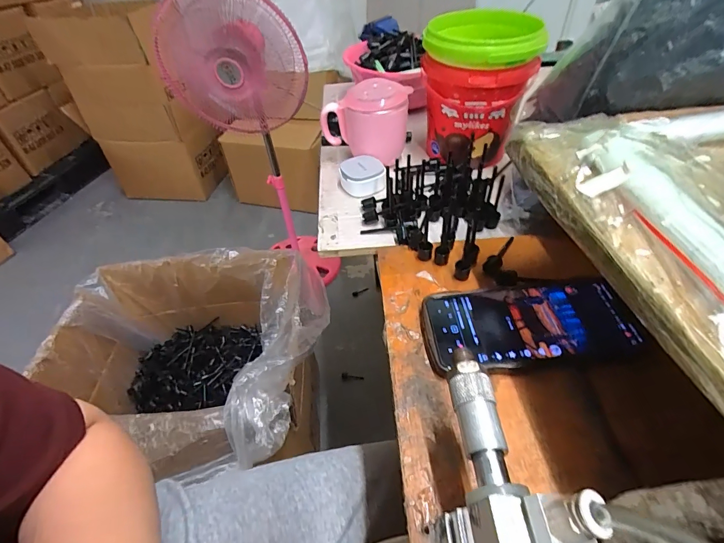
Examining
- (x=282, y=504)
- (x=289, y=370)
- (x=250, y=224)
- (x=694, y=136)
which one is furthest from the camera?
(x=250, y=224)

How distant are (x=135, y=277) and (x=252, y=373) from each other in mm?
479

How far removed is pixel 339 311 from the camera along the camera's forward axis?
4.155 ft

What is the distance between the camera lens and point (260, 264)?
77.7 cm

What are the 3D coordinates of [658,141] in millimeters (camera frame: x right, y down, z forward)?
(183, -80, 234)

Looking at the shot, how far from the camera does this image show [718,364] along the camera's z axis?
144 mm

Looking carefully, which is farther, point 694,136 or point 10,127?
point 10,127

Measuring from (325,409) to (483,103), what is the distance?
800 mm

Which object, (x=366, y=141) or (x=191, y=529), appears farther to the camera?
(x=366, y=141)

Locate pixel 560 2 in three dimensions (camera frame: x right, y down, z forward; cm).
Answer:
(69.3, -93.9, 132.3)

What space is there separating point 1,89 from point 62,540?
2.38 metres

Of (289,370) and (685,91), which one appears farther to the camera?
(289,370)

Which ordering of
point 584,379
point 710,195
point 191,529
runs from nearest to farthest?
point 710,195
point 584,379
point 191,529

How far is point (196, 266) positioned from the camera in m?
0.81

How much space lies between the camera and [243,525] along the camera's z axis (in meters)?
0.35

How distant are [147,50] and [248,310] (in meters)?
1.06

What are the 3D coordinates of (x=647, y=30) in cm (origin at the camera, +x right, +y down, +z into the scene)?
(20.5, -17.3, 27.2)

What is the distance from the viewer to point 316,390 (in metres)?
0.94

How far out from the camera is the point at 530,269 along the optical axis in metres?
0.37

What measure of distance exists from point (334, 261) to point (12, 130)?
69.60 inches

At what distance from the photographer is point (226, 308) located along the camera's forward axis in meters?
0.93

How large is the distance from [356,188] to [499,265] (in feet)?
0.66

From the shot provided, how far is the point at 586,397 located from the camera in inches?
10.65
